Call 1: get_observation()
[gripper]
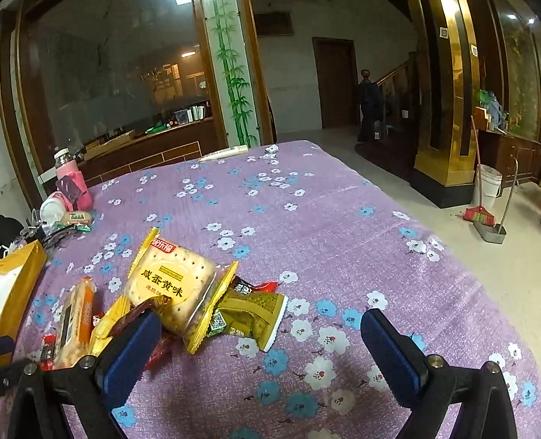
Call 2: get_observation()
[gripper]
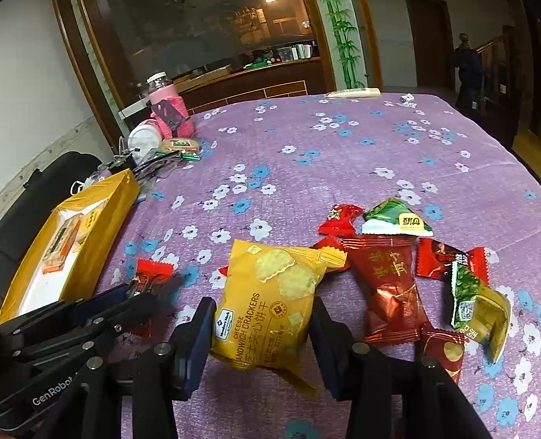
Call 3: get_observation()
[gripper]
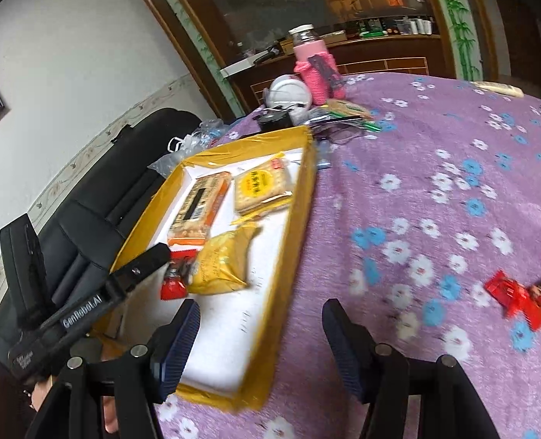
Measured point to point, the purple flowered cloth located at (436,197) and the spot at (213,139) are 1100 mm apart.
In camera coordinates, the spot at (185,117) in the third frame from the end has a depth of 1133 mm.
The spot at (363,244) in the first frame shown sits 255 mm from the camera.
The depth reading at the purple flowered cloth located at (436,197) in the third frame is 196 mm.
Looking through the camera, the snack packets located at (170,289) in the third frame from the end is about 175 mm away.
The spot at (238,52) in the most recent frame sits 1259 mm from the camera.
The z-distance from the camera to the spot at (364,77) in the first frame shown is 2582 mm.
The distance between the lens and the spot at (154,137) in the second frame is 483 mm.
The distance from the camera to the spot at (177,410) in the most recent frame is 140 mm.
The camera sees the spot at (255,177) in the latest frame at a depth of 290 mm.
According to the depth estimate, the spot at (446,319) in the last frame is 122 mm from the camera.
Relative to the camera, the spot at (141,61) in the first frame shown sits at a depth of 1210 mm.
